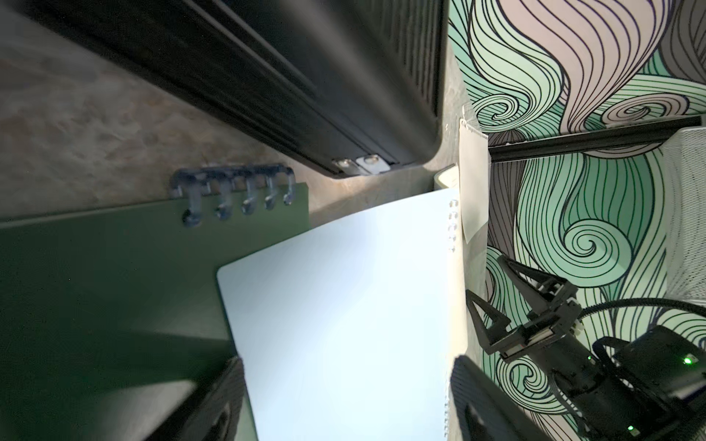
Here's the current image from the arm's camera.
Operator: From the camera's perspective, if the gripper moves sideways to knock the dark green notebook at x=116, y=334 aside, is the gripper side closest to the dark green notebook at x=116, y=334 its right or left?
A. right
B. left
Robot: B. left
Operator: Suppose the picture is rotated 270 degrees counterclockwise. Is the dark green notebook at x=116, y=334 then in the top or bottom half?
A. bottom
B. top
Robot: B. top
